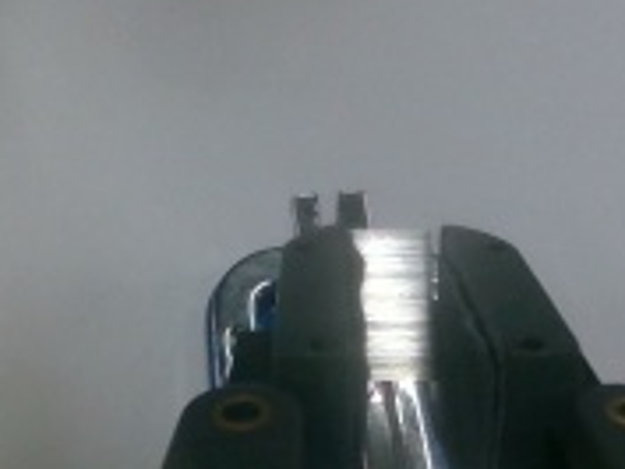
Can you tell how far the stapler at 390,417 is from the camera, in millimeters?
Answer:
Around 91 millimetres
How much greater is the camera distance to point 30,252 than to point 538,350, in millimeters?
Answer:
Around 121 millimetres
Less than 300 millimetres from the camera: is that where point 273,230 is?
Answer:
Yep
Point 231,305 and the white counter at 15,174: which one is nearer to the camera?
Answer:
Point 231,305
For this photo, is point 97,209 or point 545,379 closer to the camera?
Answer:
Point 545,379
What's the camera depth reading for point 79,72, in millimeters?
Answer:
Around 229 millimetres
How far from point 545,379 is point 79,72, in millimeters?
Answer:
Around 191 millimetres
